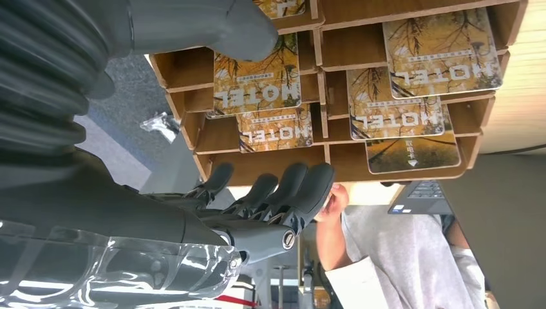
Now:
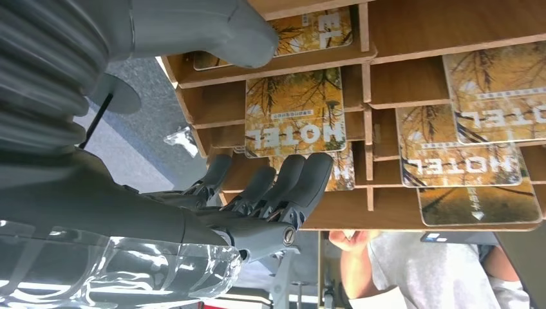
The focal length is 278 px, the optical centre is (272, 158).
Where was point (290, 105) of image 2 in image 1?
[253, 69]
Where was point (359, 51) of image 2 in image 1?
[310, 19]
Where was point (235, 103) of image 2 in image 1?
[204, 68]
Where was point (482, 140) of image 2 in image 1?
[410, 94]
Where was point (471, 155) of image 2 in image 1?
[406, 111]
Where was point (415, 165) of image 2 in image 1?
[361, 121]
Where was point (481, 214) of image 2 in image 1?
[415, 162]
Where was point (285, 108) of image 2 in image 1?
[249, 72]
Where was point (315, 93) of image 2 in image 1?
[275, 58]
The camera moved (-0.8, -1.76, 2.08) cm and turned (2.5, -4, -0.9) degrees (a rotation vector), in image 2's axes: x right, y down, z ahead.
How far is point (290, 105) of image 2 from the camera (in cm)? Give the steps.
Match in image 1: (253, 69)
Lens distortion: small
Corrected for the turn = (253, 69) rotated by (-2.5, 4, 0.9) degrees = (274, 82)
Shift in y = 82 − 105 = -23 px
Pixels from centre = 82 − 158 = -76 px
Depth = (focal length × move down − pixels from centre × move ahead) / shift = (278 × (-1.76) − (-76) × 2.08) / (-23) = (-489.28 − (-158.08)) / (-23) = -331.2 / (-23) = 14.4 cm
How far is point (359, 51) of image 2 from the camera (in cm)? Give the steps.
Match in image 1: (310, 19)
Lens distortion: small
Corrected for the turn = (310, 19) rotated by (-2.5, 4, 0.9) degrees = (331, 33)
Shift in x = 331 − 359 = -28 px
Pixels from centre = 331 − 272 = 59 px
Depth = (focal length × move right − pixels from centre × move ahead) / shift = (278 × (-0.8) − 59 × 2.08) / (-28) = (-222.4 − 122.72) / (-28) = -345.12 / (-28) = 12.3 cm
